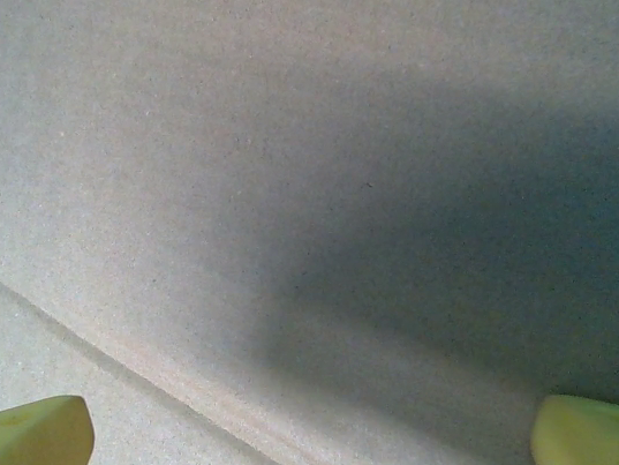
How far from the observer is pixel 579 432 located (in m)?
0.079

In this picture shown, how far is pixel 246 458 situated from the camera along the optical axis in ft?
0.398

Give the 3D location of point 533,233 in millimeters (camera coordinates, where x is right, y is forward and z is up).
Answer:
(45, 92, 0)

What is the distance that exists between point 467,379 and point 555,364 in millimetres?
18

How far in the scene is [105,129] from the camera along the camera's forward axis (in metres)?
0.140

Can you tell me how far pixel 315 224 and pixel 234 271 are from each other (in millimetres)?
27

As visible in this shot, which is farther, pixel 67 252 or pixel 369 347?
pixel 67 252

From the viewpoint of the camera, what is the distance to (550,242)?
0.090 metres

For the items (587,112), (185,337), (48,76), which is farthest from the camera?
(48,76)

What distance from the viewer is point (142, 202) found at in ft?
0.440

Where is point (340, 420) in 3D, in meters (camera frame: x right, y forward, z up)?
(0.008, 0.110, -0.047)

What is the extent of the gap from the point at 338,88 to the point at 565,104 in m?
0.048

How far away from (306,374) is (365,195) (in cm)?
4.7

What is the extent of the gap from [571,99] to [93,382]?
15.4 cm

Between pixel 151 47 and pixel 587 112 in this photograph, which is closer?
pixel 587 112

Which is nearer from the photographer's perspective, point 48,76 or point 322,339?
point 322,339

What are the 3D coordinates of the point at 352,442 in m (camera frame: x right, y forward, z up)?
(0.010, 0.109, -0.052)

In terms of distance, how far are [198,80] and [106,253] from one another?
61 mm

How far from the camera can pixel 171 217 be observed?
0.130 meters

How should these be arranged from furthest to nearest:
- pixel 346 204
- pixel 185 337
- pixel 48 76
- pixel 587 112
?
pixel 48 76
pixel 185 337
pixel 346 204
pixel 587 112

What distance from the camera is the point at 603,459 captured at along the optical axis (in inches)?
2.85

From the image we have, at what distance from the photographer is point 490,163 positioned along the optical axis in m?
0.095

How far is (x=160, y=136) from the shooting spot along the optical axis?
0.428ft
